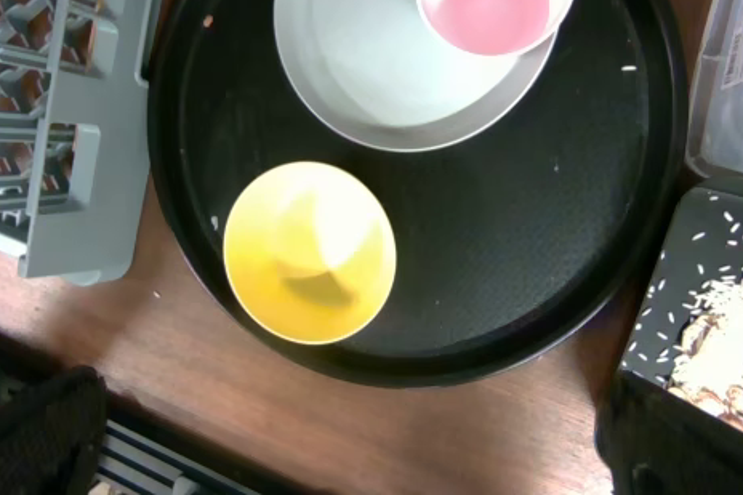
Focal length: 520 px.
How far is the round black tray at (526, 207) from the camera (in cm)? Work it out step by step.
Real size ≈ 36.4 cm
Edge pixels: (151, 152), (681, 152)
Size in pixels = 681 - 151 = 530 px
Depth = focal length × real size / size in pixels = 520 × 36.4 / 530 = 35.7 cm
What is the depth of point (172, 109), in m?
0.409
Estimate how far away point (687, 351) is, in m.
0.323
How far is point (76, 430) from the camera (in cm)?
8.5
